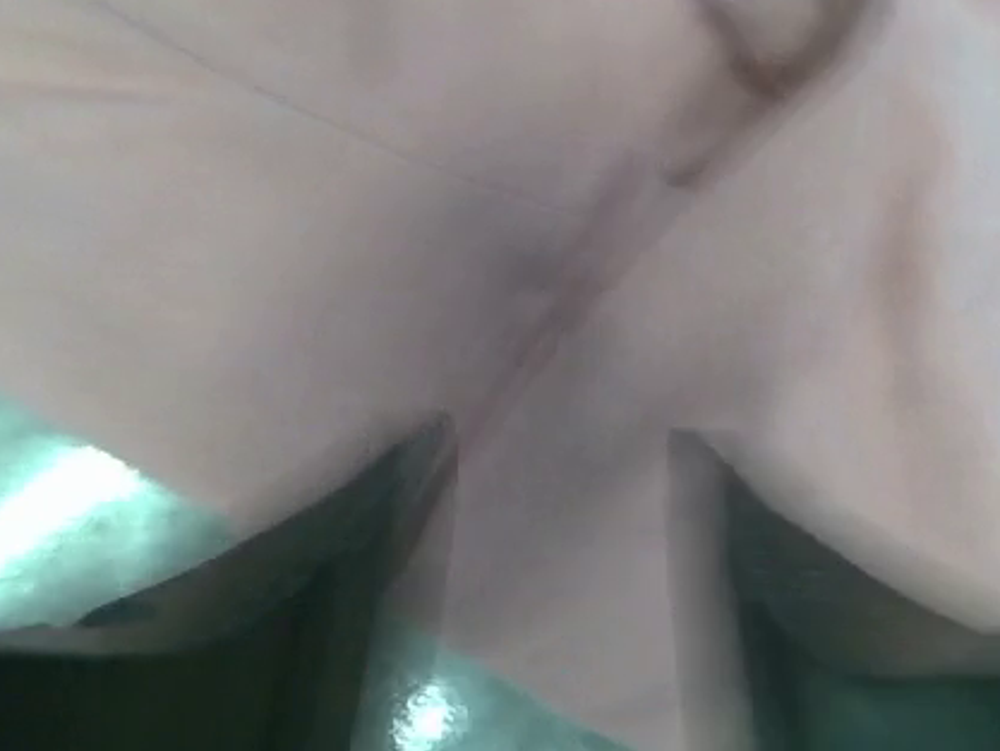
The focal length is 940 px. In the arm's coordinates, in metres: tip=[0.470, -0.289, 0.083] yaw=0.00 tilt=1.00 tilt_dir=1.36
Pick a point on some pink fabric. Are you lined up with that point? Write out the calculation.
Pink fabric: at (250, 63)
Going straight down, the gripper lands at: (485, 436)
Offset right in the picture ≈ -0.053 m
Offset up in the picture ≈ 0.077 m
Picture right, in the arm's axes = (cos(yaw), sin(yaw)) = (cos(0.00), sin(0.00)) = (1.000, 0.000)
Picture up, in the arm's axes = (-sin(yaw), cos(yaw)) = (0.000, 1.000)
Move = offset right * picture right + offset up * picture up = -0.053 * (1.000, 0.000) + 0.077 * (0.000, 1.000) = (-0.053, 0.077) m
New position = tip + move = (0.470, -0.289) + (-0.053, 0.077) = (0.417, -0.212) m
Distance to move = sqrt((-0.053)^2 + 0.077^2) = 0.093 m
Lined up (within 0.02 m)? 0.093 >= 0.02, so no
